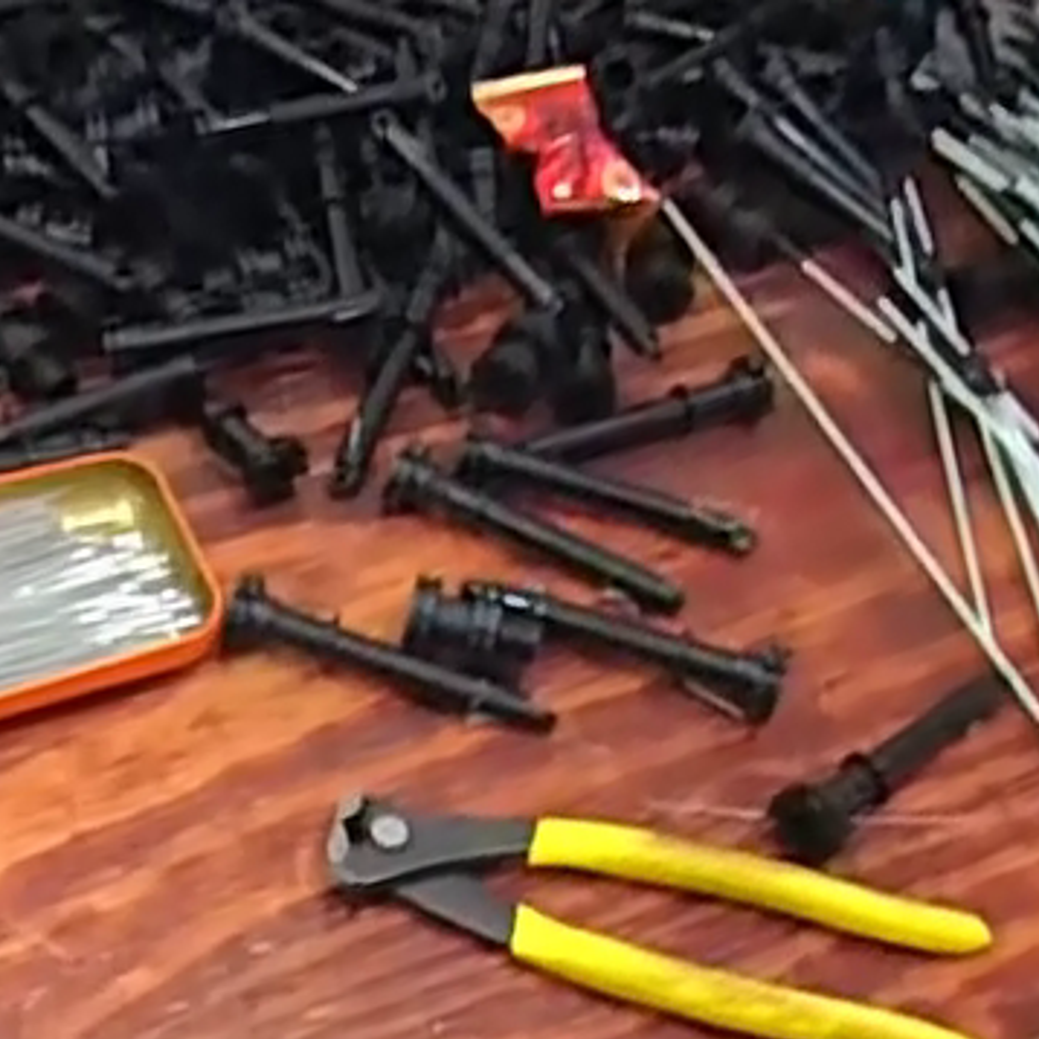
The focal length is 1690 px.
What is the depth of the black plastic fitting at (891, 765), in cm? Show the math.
Edge pixels: (779, 846), (996, 673)
True size ~ 7.6 cm
Size in the image = sqrt((996 - 779)**2 + (846 - 673)**2) = 278 px
Distance = focal length * true size / size in the image = 1690 * 7.6 / 278 = 46.2 cm
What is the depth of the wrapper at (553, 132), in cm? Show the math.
Edge pixels: (473, 84), (659, 200)
True size ~ 7.8 cm
Size in the image = sqrt((659 - 473)**2 + (200 - 84)**2) = 219 px
Distance = focal length * true size / size in the image = 1690 * 7.8 / 219 = 60.2 cm
